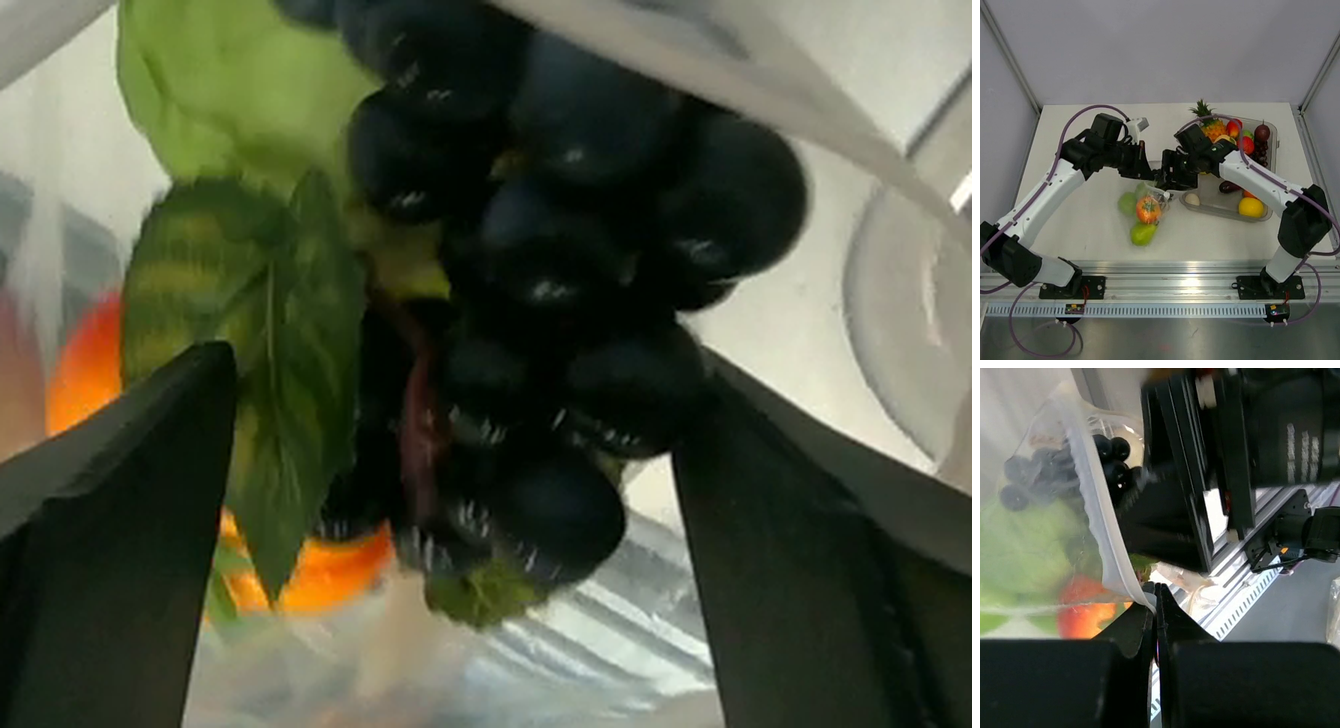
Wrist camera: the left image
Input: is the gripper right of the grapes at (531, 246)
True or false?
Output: false
